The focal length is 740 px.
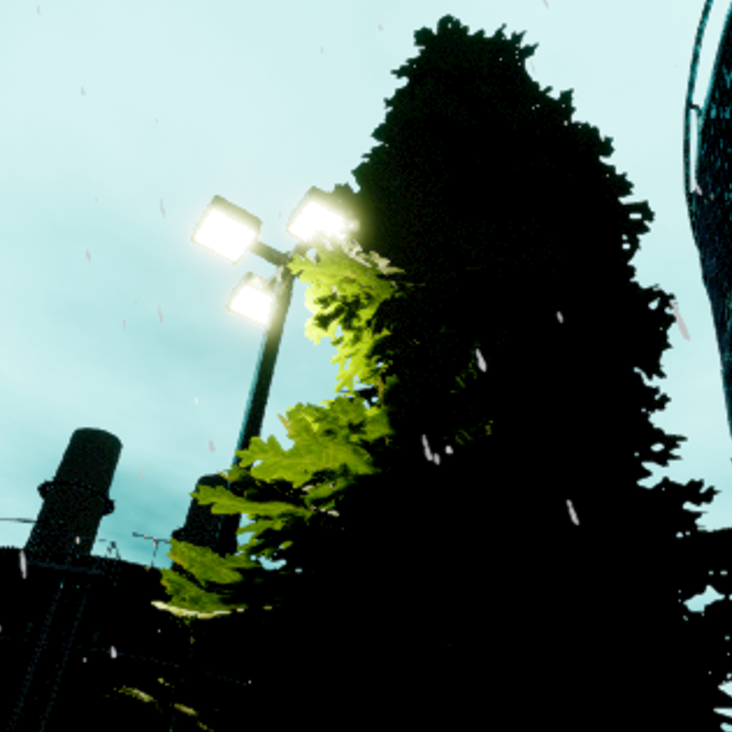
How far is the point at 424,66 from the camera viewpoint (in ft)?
35.2

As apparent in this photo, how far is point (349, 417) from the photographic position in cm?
532

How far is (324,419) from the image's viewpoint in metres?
5.33

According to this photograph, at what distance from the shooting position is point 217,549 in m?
7.39

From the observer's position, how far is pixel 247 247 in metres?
9.74

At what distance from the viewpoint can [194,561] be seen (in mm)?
5997

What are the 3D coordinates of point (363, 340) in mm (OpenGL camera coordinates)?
(-16, 244, -8791)

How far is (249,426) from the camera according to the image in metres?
8.33

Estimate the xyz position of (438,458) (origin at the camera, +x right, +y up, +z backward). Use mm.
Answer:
(535, -711, -5413)

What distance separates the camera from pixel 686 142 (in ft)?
38.4

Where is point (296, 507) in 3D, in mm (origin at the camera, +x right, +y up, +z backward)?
(-535, -1125, -5689)

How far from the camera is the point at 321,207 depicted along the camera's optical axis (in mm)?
9121
